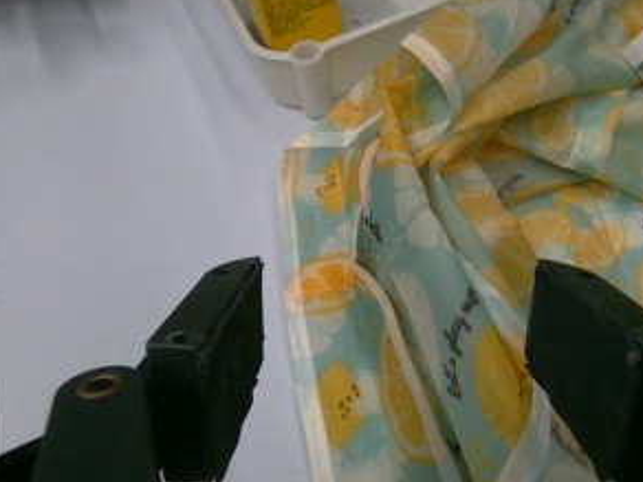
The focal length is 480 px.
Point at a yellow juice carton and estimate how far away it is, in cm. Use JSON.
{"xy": [296, 16], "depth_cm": 24.6}
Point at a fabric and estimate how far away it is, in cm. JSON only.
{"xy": [578, 128], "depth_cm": 20.3}
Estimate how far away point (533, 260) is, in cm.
15.5
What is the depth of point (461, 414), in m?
0.130
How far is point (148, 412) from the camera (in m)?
0.061
